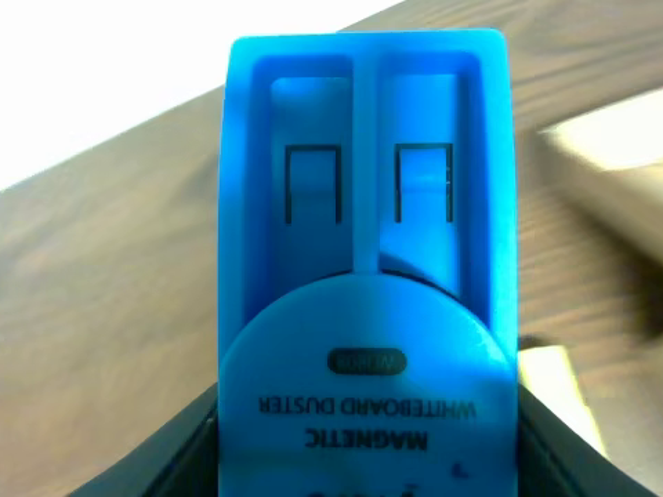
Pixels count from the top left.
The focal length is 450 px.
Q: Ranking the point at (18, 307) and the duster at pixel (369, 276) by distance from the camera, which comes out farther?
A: Between the point at (18, 307) and the duster at pixel (369, 276), the more distant from the lens is the point at (18, 307).
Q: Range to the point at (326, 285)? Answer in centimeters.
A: The point at (326, 285) lies at roughly 7.2 cm from the camera.
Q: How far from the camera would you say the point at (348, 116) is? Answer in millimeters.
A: The z-distance from the camera to the point at (348, 116) is 83 mm.
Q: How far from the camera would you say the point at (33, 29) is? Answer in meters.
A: The point at (33, 29) is at a depth of 0.343 m.
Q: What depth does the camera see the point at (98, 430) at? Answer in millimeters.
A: The camera sees the point at (98, 430) at a depth of 303 mm.
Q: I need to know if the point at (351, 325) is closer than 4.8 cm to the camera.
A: no
